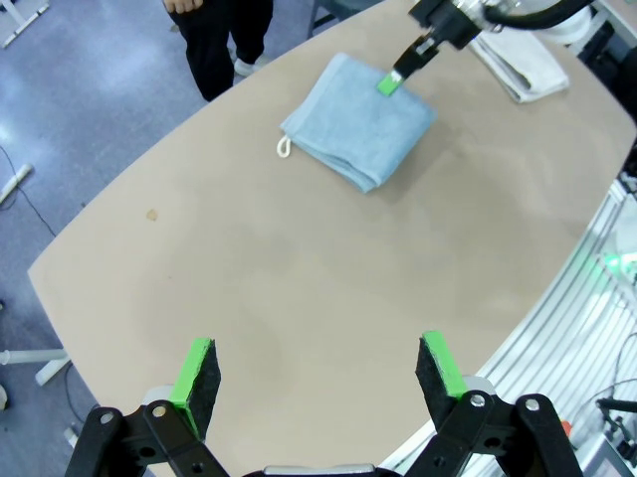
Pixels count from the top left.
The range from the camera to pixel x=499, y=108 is 571 millimetres.
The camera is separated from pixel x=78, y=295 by 482 millimetres.
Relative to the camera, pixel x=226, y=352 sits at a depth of 473 millimetres.
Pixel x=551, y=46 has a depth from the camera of 626 millimetres.
